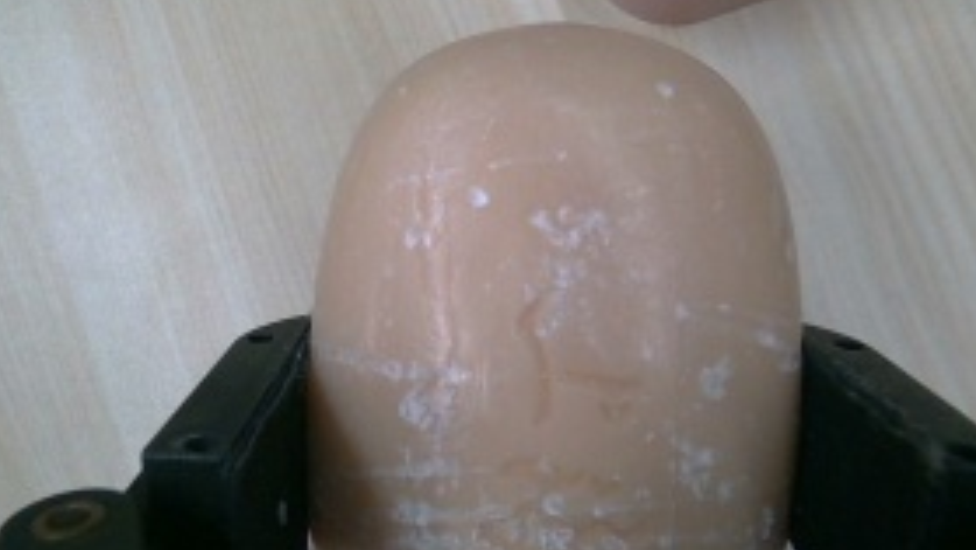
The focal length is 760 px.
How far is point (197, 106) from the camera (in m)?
0.177
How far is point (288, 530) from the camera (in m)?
0.079
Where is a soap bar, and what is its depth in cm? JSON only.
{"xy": [554, 352], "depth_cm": 7.2}
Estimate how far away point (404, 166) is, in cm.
7.7
